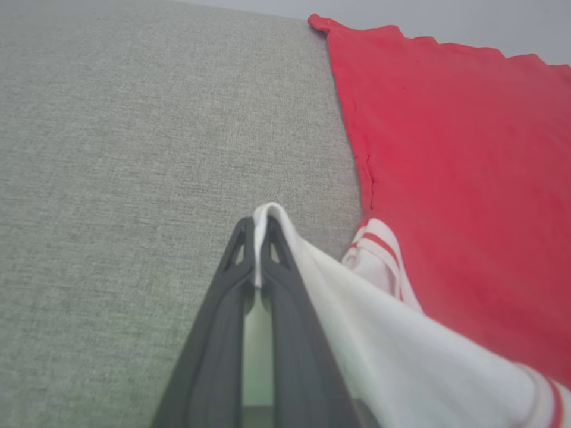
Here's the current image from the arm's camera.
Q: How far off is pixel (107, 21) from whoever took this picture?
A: approx. 24.3 cm
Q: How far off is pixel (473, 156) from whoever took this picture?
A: approx. 19.6 cm
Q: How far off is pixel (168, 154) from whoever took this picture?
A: approx. 15.6 cm
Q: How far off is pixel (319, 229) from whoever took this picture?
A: approx. 14.6 cm
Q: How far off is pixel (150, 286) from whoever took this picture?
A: approx. 11.9 cm
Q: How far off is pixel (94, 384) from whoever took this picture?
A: approx. 10.0 cm
